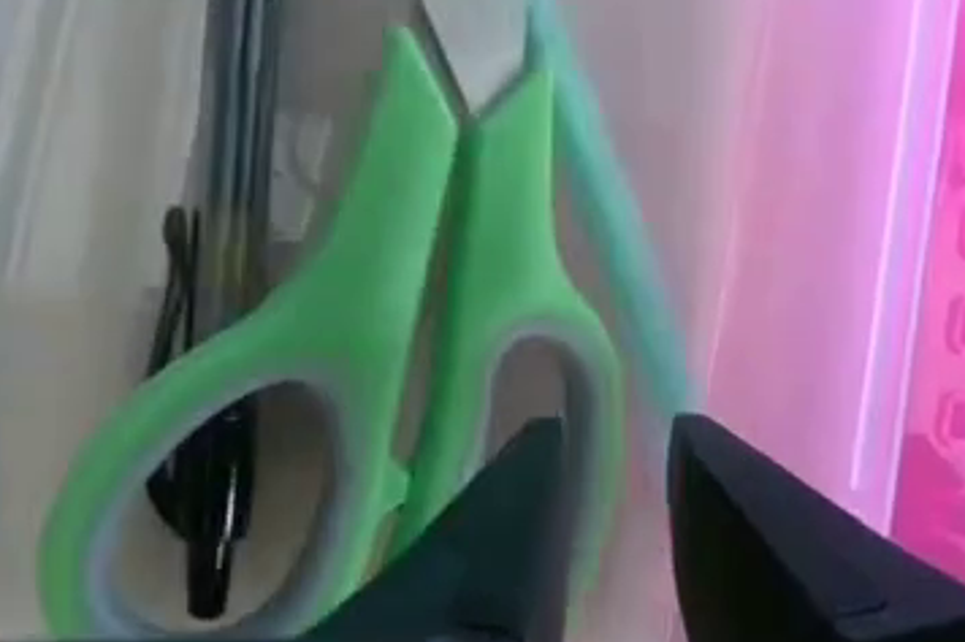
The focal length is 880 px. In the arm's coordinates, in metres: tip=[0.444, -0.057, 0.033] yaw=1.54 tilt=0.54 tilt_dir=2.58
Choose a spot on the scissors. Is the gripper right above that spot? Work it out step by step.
Scissors: at (356, 386)
Where the gripper would land: (544, 436)
Gap right in the image ≈ -0.031 m
Gap up in the image ≈ 0.008 m
Image right, in the arm's axes = (cos(yaw), sin(yaw)) = (cos(1.54), sin(1.54)) = (0.031, 1.000)
Image up, in the arm's axes = (-sin(yaw), cos(yaw)) = (-1.000, 0.031)
Move = gap right · image right + gap up · image up = -0.031 · (0.031, 1.000) + 0.008 · (-1.000, 0.031) = (-0.009, -0.031) m
New position = tip + move = (0.444, -0.057) + (-0.009, -0.031) = (0.435, -0.088) m
Distance to move = √((-0.009)² + (-0.031)²) = 0.032 m
Lined up (within 0.02 m)? 0.032 ≥ 0.02, so no
